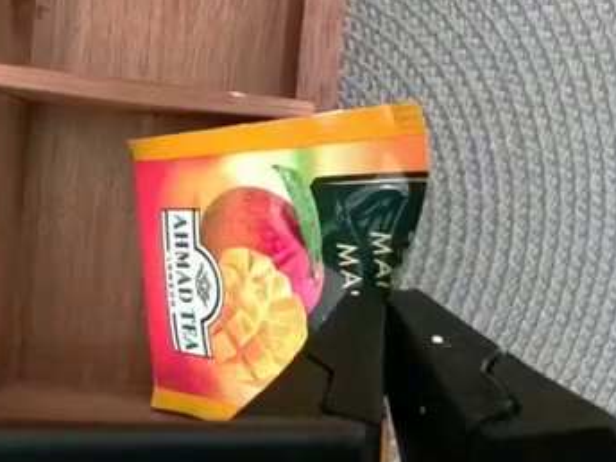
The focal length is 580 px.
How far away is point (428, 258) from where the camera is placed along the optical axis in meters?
0.181

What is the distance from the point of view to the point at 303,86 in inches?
4.90

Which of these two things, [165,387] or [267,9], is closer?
[165,387]

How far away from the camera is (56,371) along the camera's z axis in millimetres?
166

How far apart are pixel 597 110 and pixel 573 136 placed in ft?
0.039

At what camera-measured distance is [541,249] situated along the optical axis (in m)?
0.187

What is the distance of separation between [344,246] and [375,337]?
29mm

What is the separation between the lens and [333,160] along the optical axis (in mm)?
107

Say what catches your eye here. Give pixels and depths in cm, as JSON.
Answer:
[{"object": "orange sachet", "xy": [273, 292], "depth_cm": 11.6}]

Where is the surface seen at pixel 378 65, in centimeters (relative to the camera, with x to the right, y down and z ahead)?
(2.1, -4.9, 17.2)

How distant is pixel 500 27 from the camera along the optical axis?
6.95 inches

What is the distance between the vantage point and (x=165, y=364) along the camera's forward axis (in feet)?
0.437

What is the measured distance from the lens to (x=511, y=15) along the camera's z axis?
0.580 feet

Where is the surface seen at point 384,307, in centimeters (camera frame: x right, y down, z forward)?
(1.2, 1.2, 9.5)

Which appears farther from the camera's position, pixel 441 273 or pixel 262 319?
pixel 441 273

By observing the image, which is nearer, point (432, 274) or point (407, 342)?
point (407, 342)

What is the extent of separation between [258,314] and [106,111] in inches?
3.09

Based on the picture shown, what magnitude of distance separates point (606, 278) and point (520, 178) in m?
0.046
